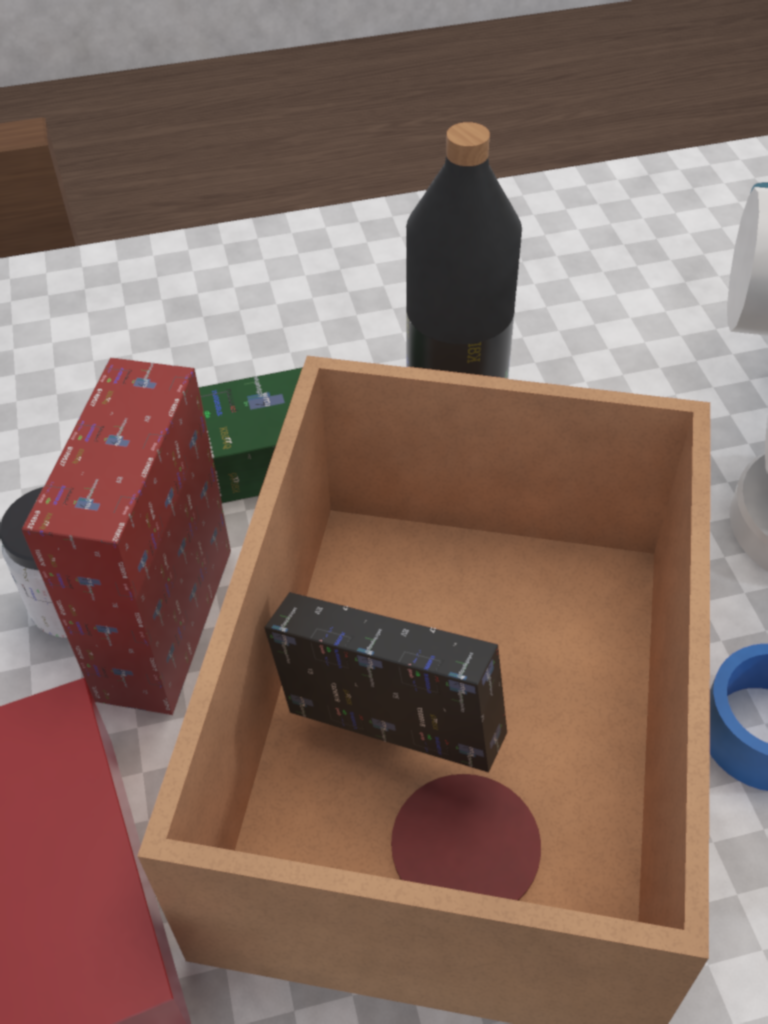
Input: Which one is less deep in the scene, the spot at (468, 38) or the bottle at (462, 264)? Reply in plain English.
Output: The spot at (468, 38) and the bottle at (462, 264) differ in depth, and the closer of them is the bottle at (462, 264).
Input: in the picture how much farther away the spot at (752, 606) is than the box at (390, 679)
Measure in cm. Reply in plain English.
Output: The difference in camera distance, the spot at (752, 606) minus the box at (390, 679), is 18.1 cm.
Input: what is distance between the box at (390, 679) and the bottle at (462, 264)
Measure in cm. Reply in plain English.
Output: The distance separating the box at (390, 679) and the bottle at (462, 264) is roughly 30.9 cm.
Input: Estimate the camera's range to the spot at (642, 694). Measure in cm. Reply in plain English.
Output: The camera is separated from the spot at (642, 694) by 85.1 cm.
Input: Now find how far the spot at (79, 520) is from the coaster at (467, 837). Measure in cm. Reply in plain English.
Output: The coaster at (467, 837) and the spot at (79, 520) sit about 33.9 cm from each other.
